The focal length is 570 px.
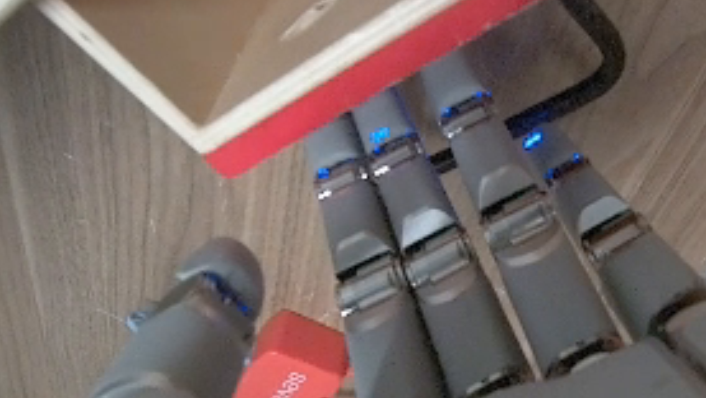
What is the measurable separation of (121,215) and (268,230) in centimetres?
7.1

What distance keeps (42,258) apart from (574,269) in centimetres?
31.9

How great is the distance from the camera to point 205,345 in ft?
0.350

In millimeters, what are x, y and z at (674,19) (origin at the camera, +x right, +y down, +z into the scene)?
(129, -68, 212)

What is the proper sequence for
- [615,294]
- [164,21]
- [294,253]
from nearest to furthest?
[615,294]
[164,21]
[294,253]

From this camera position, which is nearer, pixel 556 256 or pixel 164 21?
pixel 556 256

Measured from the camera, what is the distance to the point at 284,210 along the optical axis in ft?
0.994

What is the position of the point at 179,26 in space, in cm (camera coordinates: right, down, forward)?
(-4.3, -4.2, 17.6)

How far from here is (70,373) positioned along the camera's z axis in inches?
16.61

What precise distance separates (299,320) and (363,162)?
0.209 m

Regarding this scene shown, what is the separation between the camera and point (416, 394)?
99 millimetres

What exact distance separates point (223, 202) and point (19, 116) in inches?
3.39

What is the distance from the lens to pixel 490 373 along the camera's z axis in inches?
3.90

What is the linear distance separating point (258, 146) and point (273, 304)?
19.5 cm

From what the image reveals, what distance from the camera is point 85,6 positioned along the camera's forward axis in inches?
6.09

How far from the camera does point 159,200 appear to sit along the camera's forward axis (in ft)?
1.032

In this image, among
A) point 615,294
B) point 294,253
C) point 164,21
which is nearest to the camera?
point 615,294

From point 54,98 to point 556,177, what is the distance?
0.231 m

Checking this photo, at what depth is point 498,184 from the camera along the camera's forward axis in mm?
128

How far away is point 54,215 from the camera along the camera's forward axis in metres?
0.333

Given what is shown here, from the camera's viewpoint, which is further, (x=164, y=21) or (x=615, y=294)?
(x=164, y=21)

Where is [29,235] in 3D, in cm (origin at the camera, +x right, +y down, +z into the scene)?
(-15.7, 2.0, 34.5)
